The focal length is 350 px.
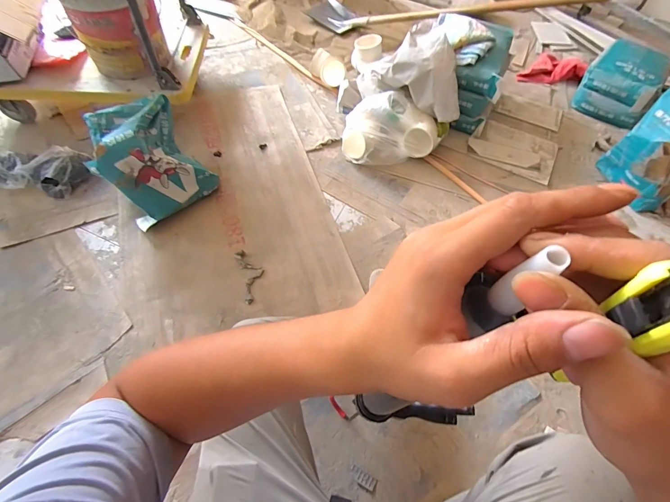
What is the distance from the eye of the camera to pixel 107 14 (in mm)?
1103

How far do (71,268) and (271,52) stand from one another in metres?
1.355

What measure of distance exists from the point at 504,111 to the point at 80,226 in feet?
5.961

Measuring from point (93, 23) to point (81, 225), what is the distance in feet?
2.165

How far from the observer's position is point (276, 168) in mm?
1357

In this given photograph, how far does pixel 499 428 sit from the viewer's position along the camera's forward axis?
0.901m

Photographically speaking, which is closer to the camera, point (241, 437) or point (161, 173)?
point (241, 437)

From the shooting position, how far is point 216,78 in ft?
5.343

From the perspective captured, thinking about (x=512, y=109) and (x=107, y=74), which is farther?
(x=512, y=109)

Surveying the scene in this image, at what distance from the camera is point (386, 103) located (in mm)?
1306

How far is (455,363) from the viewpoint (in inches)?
6.02

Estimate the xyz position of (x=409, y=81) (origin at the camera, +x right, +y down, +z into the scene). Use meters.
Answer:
(0.271, -0.620, 1.265)

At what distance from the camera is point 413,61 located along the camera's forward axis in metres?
1.229

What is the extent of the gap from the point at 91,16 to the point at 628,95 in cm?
204.8

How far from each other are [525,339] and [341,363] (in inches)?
3.95

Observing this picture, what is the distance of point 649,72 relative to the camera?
1.492 metres

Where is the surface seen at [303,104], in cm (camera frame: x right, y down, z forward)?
(-14.5, -67.0, 157.7)

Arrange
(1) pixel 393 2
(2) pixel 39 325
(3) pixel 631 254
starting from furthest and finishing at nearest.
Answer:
(1) pixel 393 2
(2) pixel 39 325
(3) pixel 631 254

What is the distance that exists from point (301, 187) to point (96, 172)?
652 mm

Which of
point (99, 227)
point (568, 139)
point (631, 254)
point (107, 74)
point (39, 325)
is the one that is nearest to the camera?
point (631, 254)

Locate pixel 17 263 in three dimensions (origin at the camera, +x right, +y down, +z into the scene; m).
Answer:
(-0.990, 0.039, 1.080)

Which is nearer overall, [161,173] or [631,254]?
[631,254]

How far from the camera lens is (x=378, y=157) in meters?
1.374
